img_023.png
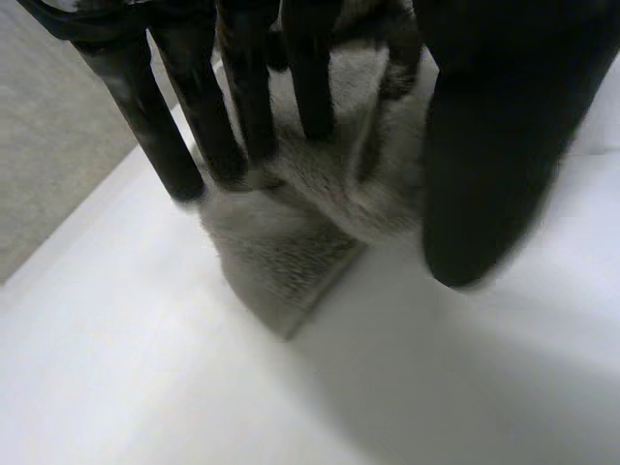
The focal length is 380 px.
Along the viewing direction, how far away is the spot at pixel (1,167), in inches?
22.0
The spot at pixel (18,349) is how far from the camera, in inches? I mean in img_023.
13.9
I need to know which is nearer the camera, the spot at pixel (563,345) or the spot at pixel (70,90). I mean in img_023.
spot at pixel (563,345)
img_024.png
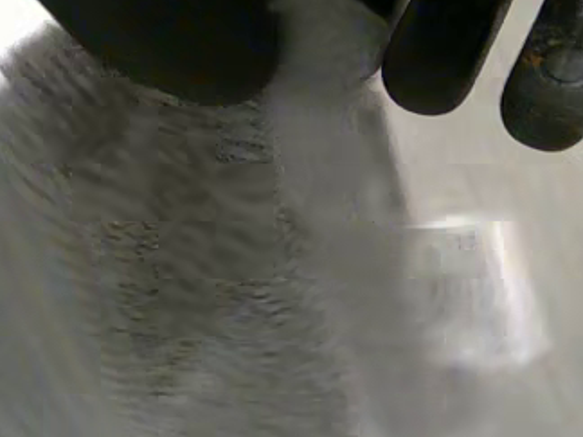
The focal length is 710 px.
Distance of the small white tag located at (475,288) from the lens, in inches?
24.8
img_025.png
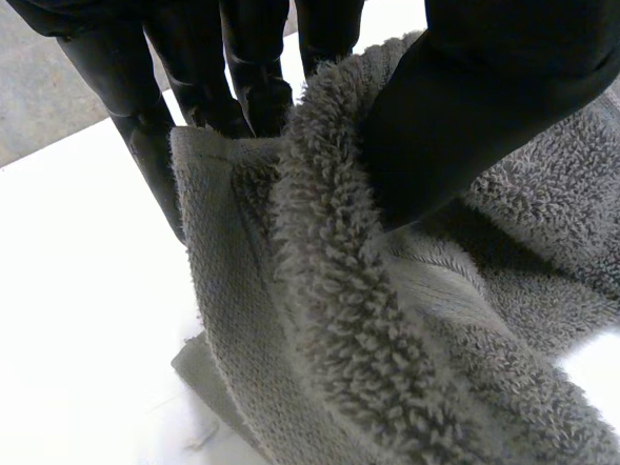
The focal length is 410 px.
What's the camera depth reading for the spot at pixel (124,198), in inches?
15.4
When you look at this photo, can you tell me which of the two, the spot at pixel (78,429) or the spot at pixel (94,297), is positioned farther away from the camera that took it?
spot at pixel (94,297)
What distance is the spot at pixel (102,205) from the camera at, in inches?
15.7
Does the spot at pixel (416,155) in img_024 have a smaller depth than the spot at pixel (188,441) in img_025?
no
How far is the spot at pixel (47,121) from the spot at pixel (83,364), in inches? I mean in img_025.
19.7
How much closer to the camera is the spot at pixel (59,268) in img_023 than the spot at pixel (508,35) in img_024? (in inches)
3.9
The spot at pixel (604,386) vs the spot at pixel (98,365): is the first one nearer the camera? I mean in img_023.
yes
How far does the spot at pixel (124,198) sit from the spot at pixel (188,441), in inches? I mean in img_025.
10.7
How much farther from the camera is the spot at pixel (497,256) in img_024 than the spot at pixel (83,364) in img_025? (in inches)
14.8
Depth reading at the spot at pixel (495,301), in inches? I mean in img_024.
24.8
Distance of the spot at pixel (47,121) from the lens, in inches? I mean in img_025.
23.7
